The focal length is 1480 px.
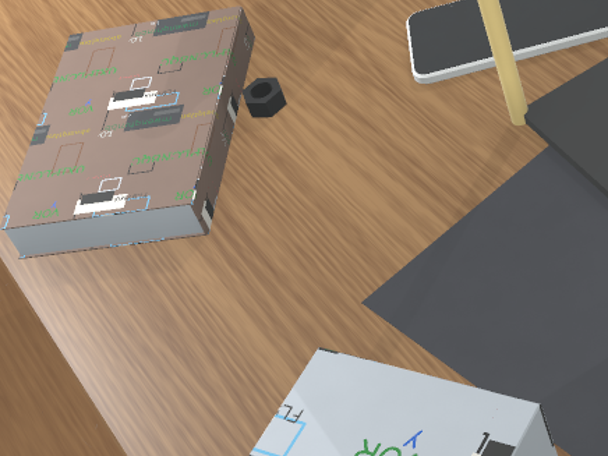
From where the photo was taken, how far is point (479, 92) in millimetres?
965

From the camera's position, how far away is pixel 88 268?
0.964 meters

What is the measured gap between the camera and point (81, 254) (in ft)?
3.201

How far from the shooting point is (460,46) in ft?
3.250

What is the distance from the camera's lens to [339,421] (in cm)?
70.1

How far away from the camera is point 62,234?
972 mm

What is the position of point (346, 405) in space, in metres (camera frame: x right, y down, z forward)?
(0.020, 0.085, 0.706)

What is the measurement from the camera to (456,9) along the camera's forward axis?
1.021 m

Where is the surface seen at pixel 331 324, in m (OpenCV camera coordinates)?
(0.016, 0.056, 0.862)

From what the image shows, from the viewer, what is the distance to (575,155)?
0.885 meters

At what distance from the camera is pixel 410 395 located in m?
0.698
